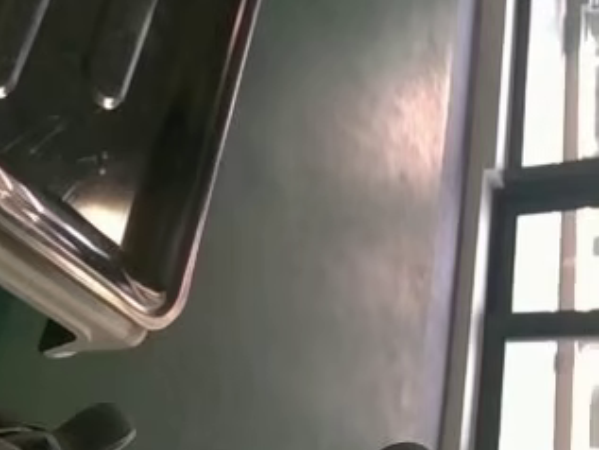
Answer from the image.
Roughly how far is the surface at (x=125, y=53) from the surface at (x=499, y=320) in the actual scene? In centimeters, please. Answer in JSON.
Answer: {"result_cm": 315.7}
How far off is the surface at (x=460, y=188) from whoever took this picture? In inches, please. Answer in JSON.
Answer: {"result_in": 123.9}
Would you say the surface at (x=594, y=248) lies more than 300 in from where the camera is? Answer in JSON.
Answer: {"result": false}
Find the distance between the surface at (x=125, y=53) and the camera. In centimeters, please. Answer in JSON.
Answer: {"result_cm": 29.3}
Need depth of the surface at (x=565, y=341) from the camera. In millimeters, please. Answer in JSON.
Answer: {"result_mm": 3305}
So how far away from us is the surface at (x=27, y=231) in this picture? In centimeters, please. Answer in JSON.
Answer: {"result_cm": 23.6}
